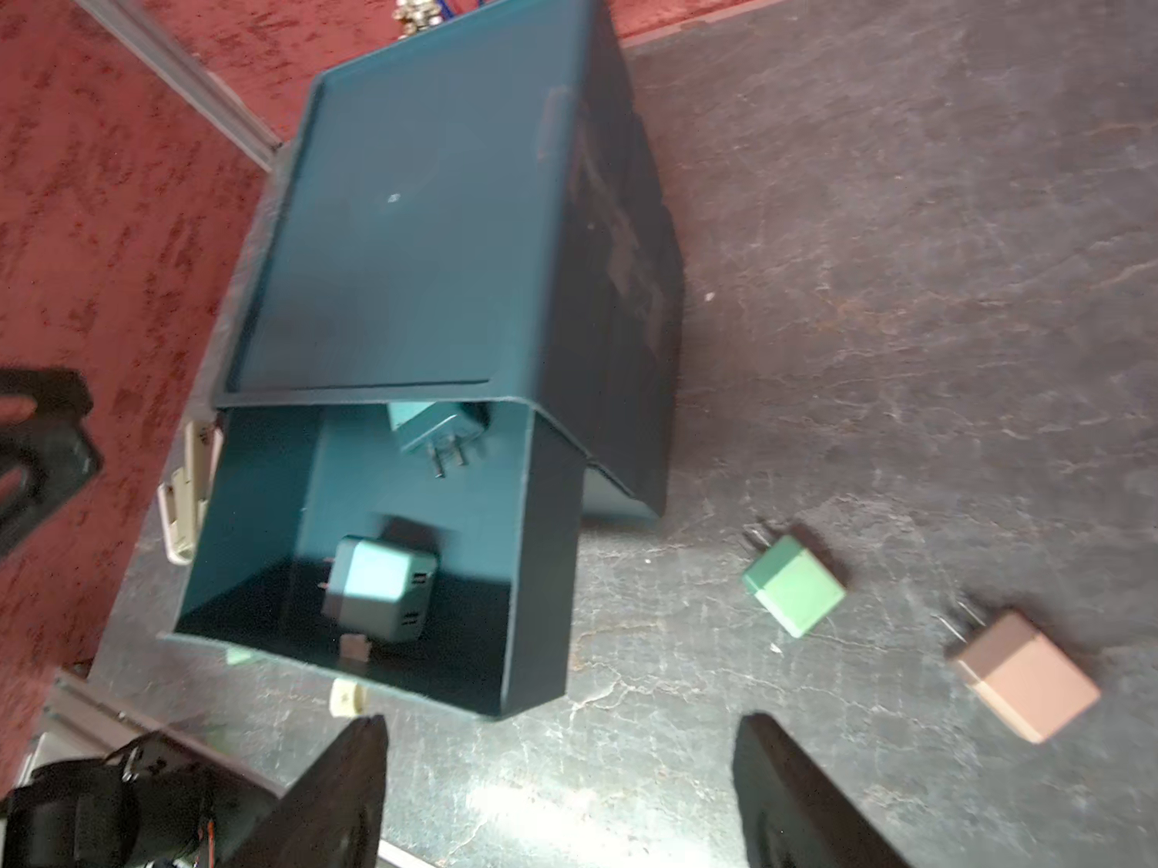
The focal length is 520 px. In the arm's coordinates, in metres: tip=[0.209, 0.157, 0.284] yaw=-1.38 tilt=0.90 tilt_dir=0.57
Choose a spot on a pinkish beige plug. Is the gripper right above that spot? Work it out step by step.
Pinkish beige plug: at (1011, 662)
Spot straight below the gripper: (737, 687)
Offset right in the picture ≈ 0.135 m
Offset up in the picture ≈ 0.016 m
Picture right, in the arm's axes = (cos(yaw), sin(yaw)) = (cos(-1.38), sin(-1.38)) = (0.190, -0.982)
Picture up, in the arm's axes = (-sin(yaw), cos(yaw)) = (0.982, 0.190)
Move = offset right × picture right + offset up × picture up = 0.135 × (0.190, -0.982) + 0.016 × (0.982, 0.190) = (0.041, -0.130) m
New position = tip + move = (0.209, 0.157) + (0.041, -0.130) = (0.250, 0.027) m
Length of the move = √(0.041² + (-0.130)²) = 0.136 m
Lined up (within 0.02 m)? 0.136 ≥ 0.02, so no
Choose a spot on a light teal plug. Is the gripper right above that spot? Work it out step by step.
Light teal plug: at (790, 582)
Spot straight below the gripper: (737, 687)
Offset right in the picture ≈ 0.039 m
Offset up in the picture ≈ 0.057 m
Picture right, in the arm's axes = (cos(yaw), sin(yaw)) = (cos(-1.38), sin(-1.38)) = (0.190, -0.982)
Picture up, in the arm's axes = (-sin(yaw), cos(yaw)) = (0.982, 0.190)
Move = offset right × picture right + offset up × picture up = 0.039 × (0.190, -0.982) + 0.057 × (0.982, 0.190) = (0.063, -0.027) m
New position = tip + move = (0.209, 0.157) + (0.063, -0.027) = (0.272, 0.130) m
Length of the move = √(0.063² + (-0.027)²) = 0.069 m
Lined up (within 0.02 m)? 0.069 ≥ 0.02, so no
